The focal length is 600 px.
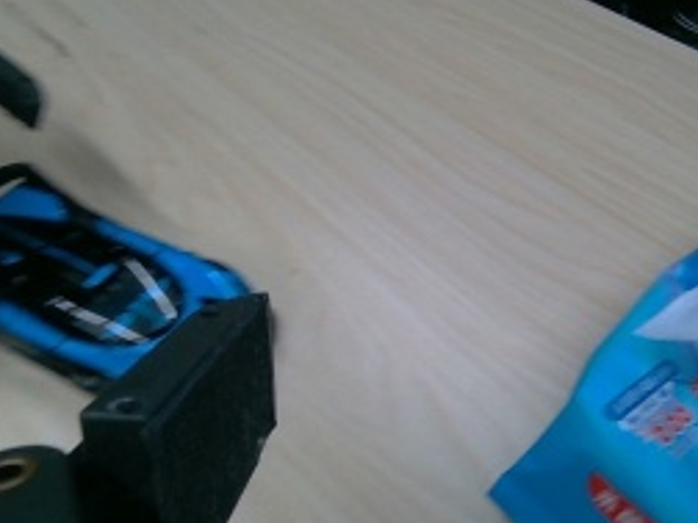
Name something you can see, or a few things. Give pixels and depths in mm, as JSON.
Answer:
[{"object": "car", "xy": [59, 283], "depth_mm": 253}, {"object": "pack", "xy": [666, 502], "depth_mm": 150}]

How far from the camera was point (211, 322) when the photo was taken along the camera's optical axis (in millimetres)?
87

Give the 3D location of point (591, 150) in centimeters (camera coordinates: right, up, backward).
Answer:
(14.2, 6.5, -33.9)

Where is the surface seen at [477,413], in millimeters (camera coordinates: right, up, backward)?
(52, -61, -233)

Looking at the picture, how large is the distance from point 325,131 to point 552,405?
205 millimetres

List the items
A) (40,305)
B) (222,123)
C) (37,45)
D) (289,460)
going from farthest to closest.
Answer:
(37,45) > (222,123) > (40,305) > (289,460)

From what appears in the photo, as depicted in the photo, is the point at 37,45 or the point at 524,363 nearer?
the point at 524,363

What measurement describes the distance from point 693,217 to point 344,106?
0.693ft

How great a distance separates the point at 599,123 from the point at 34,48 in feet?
1.188

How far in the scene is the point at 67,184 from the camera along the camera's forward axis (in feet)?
1.090

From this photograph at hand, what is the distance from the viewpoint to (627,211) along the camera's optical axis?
305 mm

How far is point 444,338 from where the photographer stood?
25.8cm

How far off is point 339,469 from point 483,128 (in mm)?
222

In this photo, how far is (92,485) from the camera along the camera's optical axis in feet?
0.220

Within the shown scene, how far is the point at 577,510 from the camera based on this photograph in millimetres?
171

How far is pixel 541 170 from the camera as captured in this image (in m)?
0.328

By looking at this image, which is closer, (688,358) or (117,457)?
(117,457)

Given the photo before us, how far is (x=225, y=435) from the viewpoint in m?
0.081
